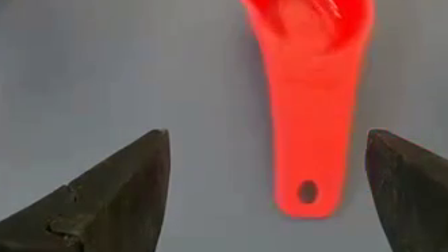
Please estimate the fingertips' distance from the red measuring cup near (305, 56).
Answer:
10.7 cm from the fingertips.
